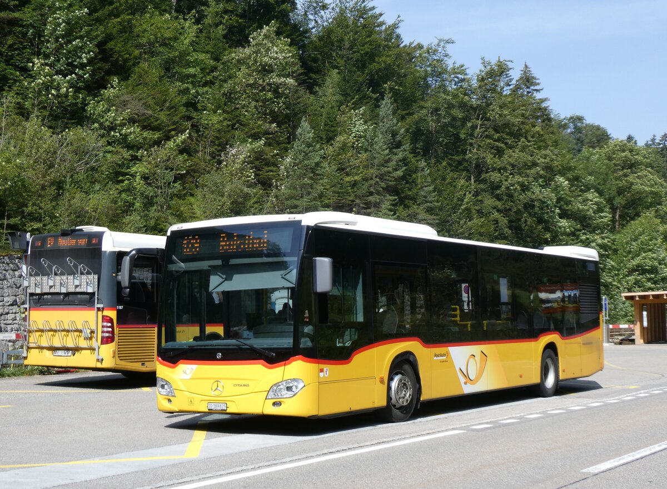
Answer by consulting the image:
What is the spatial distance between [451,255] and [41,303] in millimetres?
9269

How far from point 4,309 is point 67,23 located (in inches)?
953

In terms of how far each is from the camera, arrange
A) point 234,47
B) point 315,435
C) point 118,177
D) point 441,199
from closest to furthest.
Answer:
point 315,435
point 118,177
point 441,199
point 234,47

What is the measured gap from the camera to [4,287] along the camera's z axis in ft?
84.4

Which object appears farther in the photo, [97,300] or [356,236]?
[97,300]

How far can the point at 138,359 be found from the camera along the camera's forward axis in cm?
1678

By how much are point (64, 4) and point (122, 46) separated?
269 inches

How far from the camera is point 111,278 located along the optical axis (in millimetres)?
16297

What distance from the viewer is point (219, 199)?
4047 cm

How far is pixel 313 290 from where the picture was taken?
403 inches

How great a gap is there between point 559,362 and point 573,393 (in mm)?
1174

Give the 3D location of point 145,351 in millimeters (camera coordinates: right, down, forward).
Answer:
(-3998, 2274, 16953)

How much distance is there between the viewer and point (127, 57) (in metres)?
52.7

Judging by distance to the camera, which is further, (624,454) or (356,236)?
(356,236)

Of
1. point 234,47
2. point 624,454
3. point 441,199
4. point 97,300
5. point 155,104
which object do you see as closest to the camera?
point 624,454

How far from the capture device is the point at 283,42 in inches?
2484

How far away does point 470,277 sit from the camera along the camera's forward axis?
13.9m

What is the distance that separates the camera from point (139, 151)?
44.6 metres

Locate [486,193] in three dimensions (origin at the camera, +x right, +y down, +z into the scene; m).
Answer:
(12.60, -4.22, 65.69)

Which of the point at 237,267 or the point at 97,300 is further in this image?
the point at 97,300

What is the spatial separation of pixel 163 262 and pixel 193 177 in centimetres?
4011

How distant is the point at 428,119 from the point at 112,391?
63.2 m

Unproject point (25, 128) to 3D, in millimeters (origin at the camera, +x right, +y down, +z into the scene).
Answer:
(-13016, -4891, 33656)
